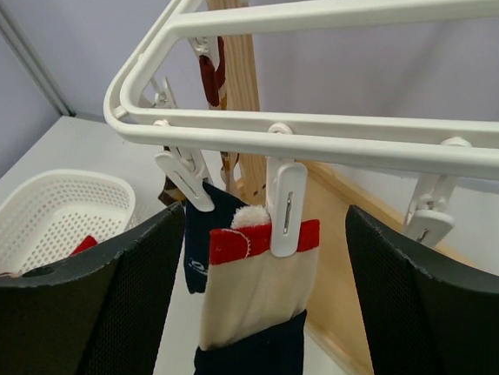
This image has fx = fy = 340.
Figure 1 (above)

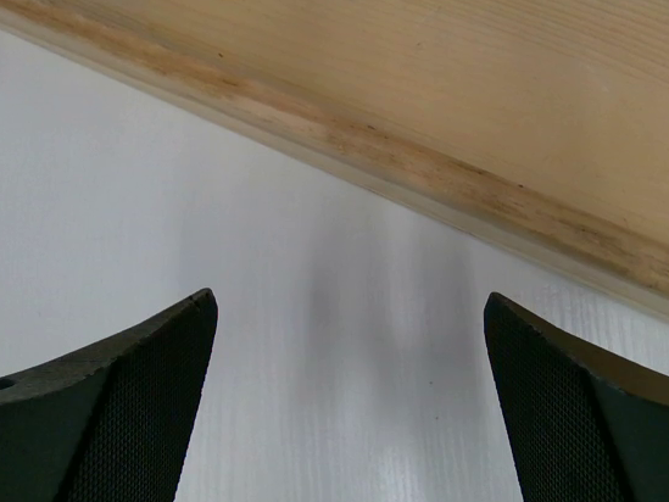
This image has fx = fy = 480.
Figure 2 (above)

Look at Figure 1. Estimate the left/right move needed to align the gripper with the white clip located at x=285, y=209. right by 1.0 cm
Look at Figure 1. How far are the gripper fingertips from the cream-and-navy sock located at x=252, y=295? about 4.3 cm
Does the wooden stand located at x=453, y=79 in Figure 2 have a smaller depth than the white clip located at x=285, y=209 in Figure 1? no
